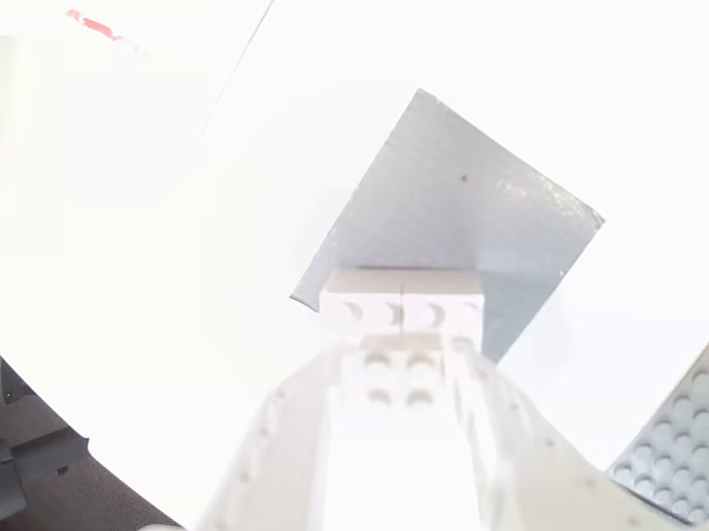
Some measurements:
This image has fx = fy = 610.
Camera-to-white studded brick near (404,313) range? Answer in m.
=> 0.118 m
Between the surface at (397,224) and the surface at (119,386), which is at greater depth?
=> the surface at (119,386)
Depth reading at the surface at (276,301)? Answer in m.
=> 0.147 m
